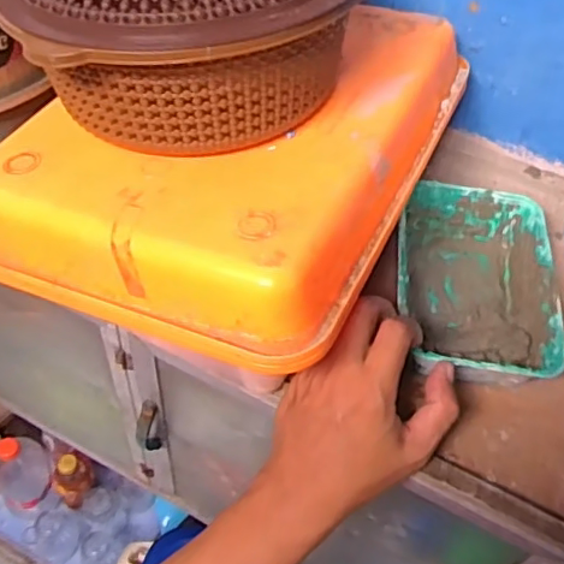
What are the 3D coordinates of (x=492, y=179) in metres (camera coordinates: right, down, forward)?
(0.190, -0.093, 0.609)

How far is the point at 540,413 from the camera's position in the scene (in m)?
0.48

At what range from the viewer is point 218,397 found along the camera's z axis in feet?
1.67

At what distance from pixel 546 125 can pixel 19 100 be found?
43.0cm

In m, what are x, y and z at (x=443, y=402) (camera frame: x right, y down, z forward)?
(0.101, 0.075, 0.424)

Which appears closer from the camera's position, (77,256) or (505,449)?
(77,256)

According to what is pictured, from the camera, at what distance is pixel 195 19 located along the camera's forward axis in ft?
1.12

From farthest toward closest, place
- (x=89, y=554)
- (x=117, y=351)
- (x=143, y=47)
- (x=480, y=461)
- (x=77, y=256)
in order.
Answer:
1. (x=89, y=554)
2. (x=117, y=351)
3. (x=480, y=461)
4. (x=77, y=256)
5. (x=143, y=47)

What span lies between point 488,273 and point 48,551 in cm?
86.1

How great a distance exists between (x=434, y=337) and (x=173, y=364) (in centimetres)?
19.7

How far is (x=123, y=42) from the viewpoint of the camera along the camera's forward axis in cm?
34.5

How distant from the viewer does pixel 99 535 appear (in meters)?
1.08

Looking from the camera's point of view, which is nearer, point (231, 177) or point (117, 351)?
point (231, 177)

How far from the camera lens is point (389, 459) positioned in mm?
410

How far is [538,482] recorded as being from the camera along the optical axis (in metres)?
0.45

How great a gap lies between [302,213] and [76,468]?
0.84 metres

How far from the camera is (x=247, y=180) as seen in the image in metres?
0.40

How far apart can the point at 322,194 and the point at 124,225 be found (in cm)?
11.5

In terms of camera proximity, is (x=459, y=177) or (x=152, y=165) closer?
(x=152, y=165)

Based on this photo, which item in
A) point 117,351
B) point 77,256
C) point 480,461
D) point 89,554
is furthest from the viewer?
point 89,554

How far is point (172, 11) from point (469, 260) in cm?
32.2

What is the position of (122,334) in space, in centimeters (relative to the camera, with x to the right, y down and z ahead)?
(-12.2, 4.0, 51.3)

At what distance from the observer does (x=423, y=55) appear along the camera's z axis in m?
0.48
